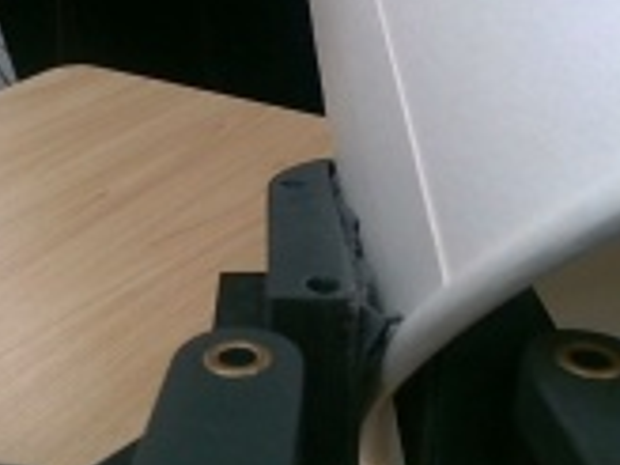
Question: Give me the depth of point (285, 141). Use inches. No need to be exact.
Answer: Approximately 18 in.

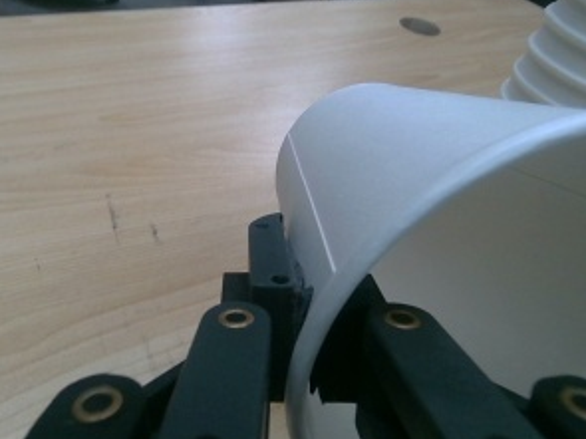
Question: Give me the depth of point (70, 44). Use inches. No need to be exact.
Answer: Approximately 14 in.

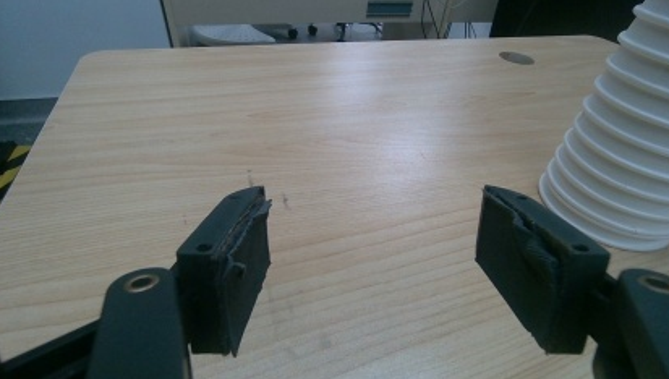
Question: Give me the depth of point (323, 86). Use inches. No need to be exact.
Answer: Approximately 15 in.

